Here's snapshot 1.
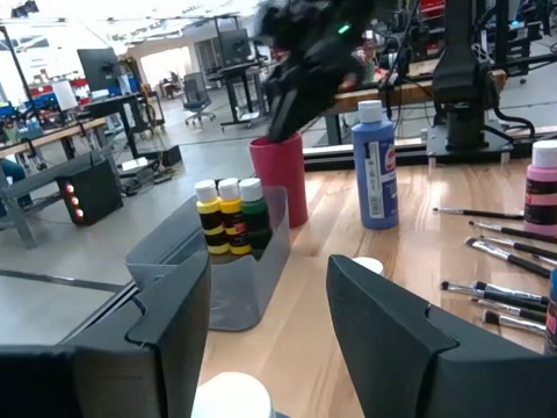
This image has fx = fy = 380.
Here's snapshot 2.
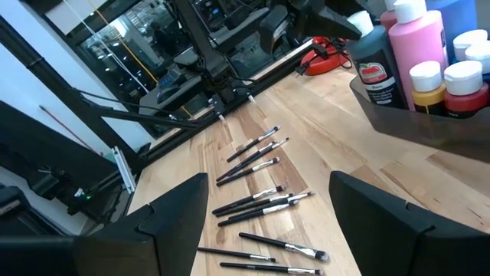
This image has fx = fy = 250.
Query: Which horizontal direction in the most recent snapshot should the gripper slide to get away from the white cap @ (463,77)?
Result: Left.
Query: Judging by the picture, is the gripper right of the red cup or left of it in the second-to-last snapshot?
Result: Left.
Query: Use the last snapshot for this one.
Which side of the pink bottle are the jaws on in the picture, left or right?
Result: Left.
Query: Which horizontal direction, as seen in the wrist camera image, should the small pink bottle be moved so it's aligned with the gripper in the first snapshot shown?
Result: Left.
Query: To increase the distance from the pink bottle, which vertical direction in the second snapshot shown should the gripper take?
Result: Down.
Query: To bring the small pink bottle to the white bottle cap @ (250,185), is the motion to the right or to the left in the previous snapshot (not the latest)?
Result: Left.
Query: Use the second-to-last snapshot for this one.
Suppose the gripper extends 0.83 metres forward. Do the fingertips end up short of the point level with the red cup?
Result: No.
